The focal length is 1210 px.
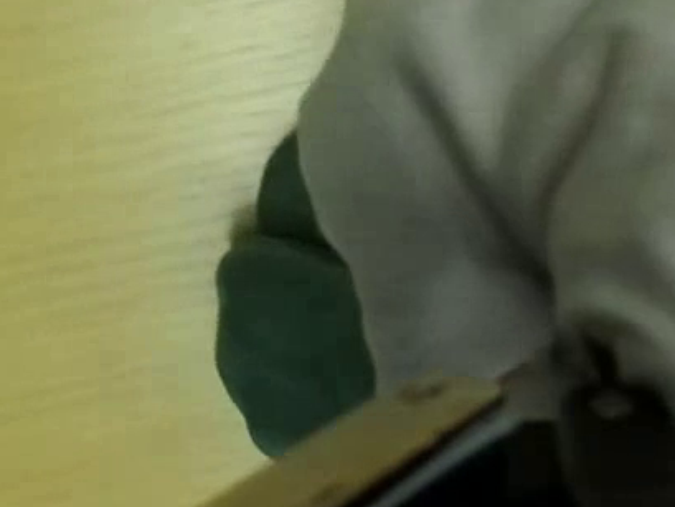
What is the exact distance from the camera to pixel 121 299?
0.381m

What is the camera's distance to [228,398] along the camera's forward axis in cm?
38.5

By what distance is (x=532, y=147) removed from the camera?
5.99 inches

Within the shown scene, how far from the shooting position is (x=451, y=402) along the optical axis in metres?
0.126

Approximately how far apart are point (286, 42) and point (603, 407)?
245mm

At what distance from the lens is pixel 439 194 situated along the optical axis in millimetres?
160

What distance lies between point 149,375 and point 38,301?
41mm

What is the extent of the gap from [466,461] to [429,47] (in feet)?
0.199

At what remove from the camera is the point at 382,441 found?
119 mm

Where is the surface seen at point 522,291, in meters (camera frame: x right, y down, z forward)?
(0.024, 0.005, 0.158)

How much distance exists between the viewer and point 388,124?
161 millimetres

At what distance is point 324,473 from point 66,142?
271mm

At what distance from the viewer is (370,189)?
16.4 centimetres

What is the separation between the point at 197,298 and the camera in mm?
379

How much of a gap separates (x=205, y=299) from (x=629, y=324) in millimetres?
255

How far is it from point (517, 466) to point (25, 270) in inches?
11.02

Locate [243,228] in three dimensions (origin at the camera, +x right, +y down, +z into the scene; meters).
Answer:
(-0.028, -0.008, 0.371)

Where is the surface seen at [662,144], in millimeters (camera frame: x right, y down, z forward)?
(39, -13, 141)
